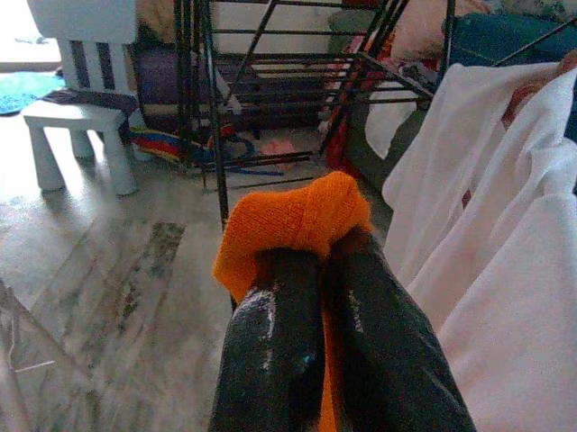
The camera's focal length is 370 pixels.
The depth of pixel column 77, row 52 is 111.9 centimeters.
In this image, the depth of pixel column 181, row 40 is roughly 86.2 centimeters.
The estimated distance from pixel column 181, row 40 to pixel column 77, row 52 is 48.6 centimeters.
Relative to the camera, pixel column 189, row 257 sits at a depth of 101.4 centimeters.
